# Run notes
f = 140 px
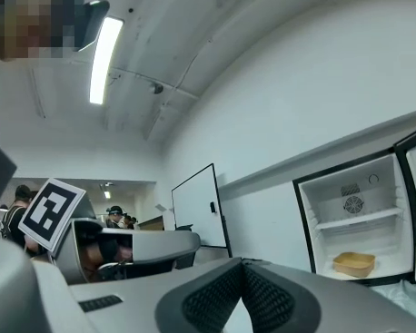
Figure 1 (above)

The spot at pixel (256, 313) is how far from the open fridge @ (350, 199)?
0.71 m.
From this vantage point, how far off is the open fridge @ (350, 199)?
0.40 m.
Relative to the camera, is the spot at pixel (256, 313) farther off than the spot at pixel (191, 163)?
No.
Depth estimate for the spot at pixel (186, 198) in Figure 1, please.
1.96 m.
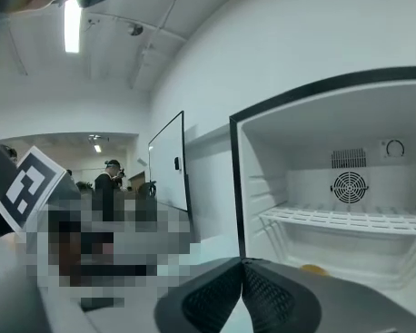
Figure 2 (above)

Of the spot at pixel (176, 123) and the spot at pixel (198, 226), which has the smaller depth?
The spot at pixel (176, 123).
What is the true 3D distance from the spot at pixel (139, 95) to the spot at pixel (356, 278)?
3.93 m.
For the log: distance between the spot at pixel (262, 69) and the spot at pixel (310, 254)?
1.01 m.
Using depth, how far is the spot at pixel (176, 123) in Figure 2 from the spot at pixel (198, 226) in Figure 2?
1.19 m.
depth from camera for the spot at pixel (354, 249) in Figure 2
0.18 m.
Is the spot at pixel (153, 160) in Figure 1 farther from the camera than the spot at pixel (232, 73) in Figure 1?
Yes.
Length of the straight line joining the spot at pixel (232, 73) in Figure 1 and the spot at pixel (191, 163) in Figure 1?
1.44 m.
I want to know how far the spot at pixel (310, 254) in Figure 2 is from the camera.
0.28 m.
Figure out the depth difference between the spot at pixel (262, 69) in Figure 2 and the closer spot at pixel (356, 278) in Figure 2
0.61 m.
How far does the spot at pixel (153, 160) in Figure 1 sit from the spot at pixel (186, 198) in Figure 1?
1.77 m.
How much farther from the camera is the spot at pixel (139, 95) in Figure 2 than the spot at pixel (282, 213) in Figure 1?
1.93 m.
